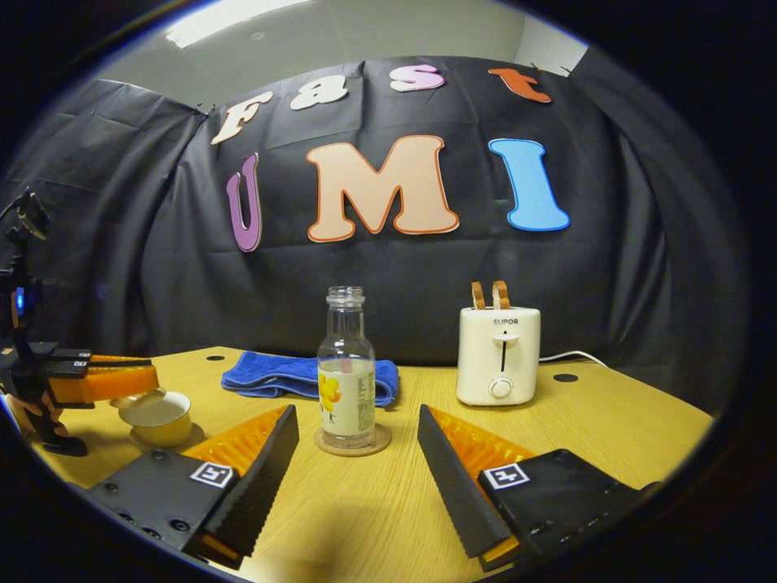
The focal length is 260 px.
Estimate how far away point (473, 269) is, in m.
0.537
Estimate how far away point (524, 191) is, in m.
0.483
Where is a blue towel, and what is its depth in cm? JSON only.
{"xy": [265, 375], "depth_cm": 39.8}
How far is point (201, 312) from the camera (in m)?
0.783
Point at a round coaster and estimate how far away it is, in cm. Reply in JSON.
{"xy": [384, 436], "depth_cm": 27.3}
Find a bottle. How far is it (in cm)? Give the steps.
Position in the image: (344, 353)
Edges: (318, 367), (374, 366)
Size in pixels = sqrt((374 - 318)**2 + (367 - 366)**2) = 56 px
Physical size ~ 5.5 cm
Depth = focal length * physical size / size in pixels = 260 * 5.5 / 56 = 25.5 cm
